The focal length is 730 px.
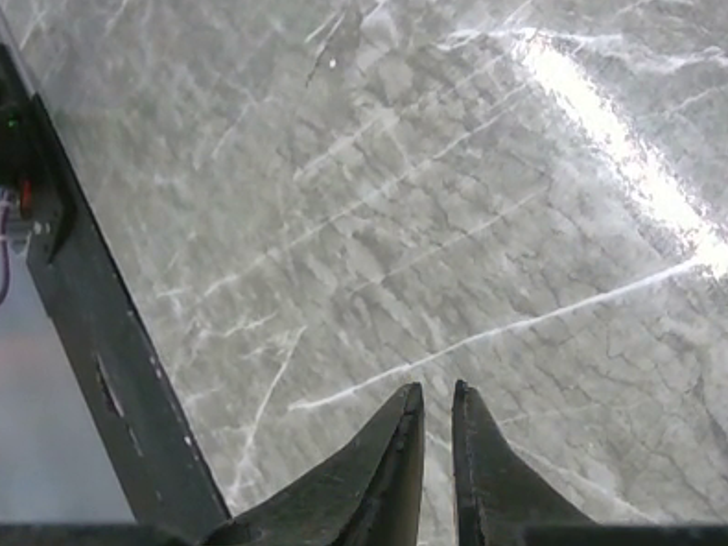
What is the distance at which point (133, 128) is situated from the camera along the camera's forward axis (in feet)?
1.629

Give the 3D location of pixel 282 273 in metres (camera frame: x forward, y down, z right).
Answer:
(0.379, 0.001, -0.040)

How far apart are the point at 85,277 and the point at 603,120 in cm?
44.9

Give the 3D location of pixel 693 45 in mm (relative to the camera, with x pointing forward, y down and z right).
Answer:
(205, -67, 97)

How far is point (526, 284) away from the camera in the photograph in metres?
0.259

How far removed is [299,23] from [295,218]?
3.59 inches

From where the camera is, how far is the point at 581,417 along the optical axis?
244mm

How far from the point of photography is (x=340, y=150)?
33.6 cm

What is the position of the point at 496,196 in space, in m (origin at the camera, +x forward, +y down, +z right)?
(0.267, -0.028, 0.049)

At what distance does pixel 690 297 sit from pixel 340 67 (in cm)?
19.0

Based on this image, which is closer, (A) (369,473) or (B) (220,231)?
(A) (369,473)

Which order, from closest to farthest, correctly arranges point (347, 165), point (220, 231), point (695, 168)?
1. point (695, 168)
2. point (347, 165)
3. point (220, 231)

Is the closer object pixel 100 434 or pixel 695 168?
pixel 695 168

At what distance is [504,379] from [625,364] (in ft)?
0.176

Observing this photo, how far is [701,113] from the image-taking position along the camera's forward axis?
204mm

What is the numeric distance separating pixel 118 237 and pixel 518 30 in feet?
1.185

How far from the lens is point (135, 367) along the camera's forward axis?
52.1cm

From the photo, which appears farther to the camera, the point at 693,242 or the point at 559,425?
the point at 559,425

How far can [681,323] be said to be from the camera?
0.214 meters

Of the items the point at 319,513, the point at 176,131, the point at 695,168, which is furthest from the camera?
the point at 176,131

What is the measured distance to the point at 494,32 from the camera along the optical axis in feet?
0.860

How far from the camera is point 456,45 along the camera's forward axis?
0.277 meters

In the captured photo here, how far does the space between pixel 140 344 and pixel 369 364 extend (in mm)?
238
